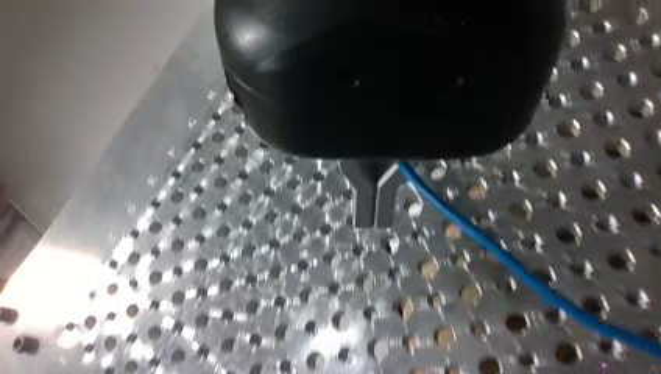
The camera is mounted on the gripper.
**What depth does the camera see the spot at pixel x=41, y=31 at in inches?**
The camera sees the spot at pixel x=41, y=31 at a depth of 63.0 in.

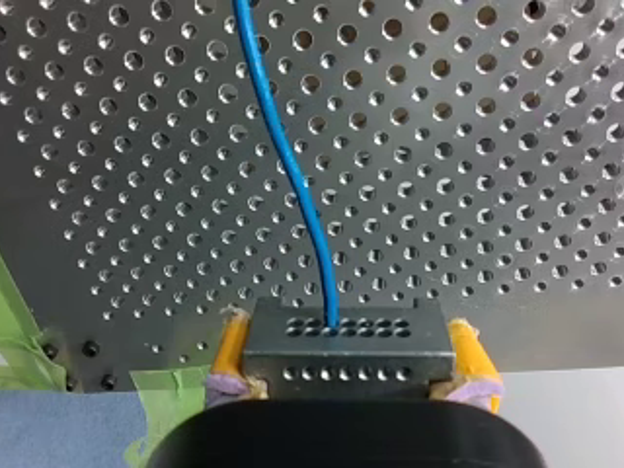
**What depth does the camera see the spot at pixel x=195, y=155 at in inches?**
The camera sees the spot at pixel x=195, y=155 at a depth of 11.9 in.

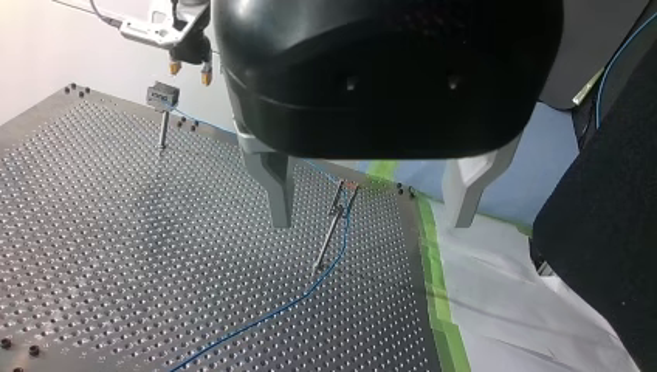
**What depth does the camera see the spot at pixel x=180, y=137 at in inches?**
The camera sees the spot at pixel x=180, y=137 at a depth of 39.4 in.

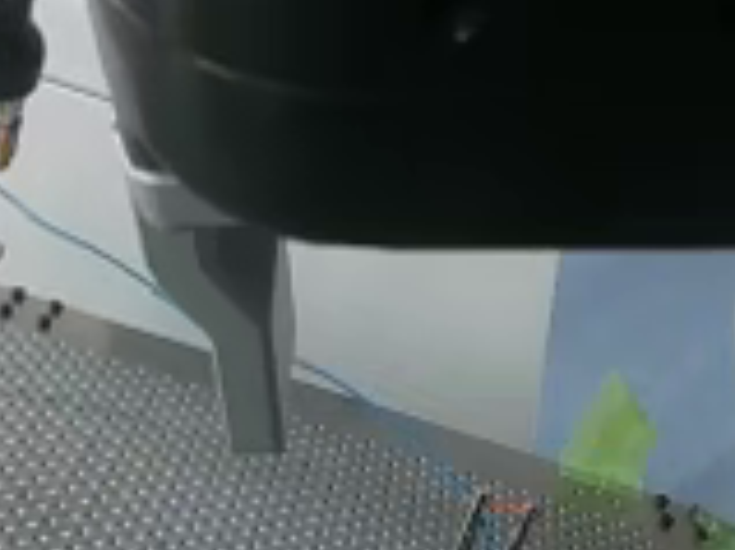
**What depth does the camera see the spot at pixel x=372, y=270 at in inches?**
The camera sees the spot at pixel x=372, y=270 at a depth of 60.3 in.

